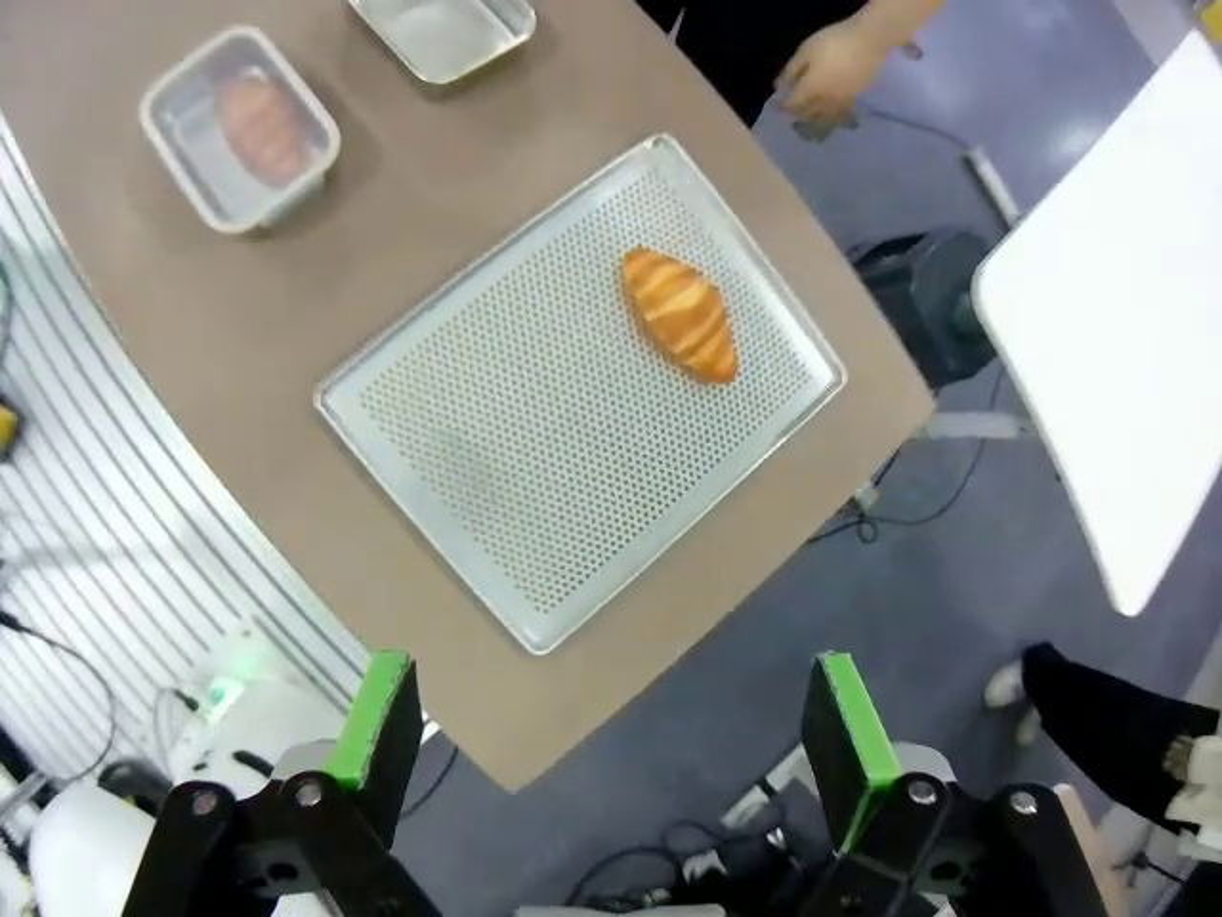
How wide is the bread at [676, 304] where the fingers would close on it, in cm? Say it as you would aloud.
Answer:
seven centimetres
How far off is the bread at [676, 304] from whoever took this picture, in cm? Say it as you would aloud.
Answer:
fifty-eight centimetres
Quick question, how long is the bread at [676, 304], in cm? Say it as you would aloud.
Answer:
fourteen centimetres
